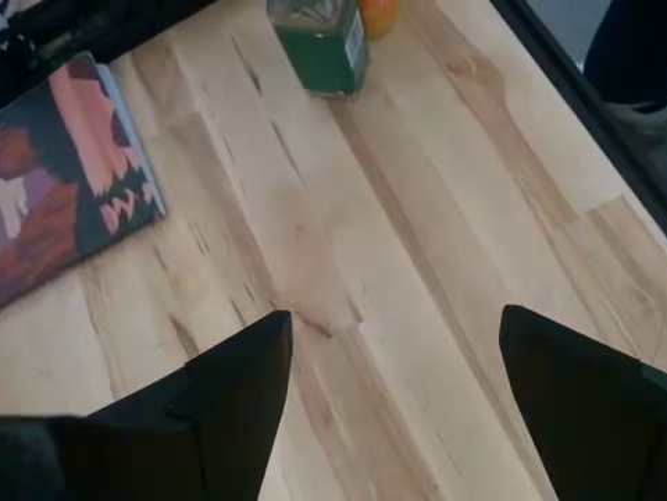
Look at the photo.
**If a sideways scanning beam hits the bottle near <320, 41> after the book near <22, 209>, is it travelling toward the right or left?**
right

**If the arm must grab whichever item is horizontally nearer the left edge of the image, which does it take, the bottle near <320, 41> or the book near <22, 209>?**
the book

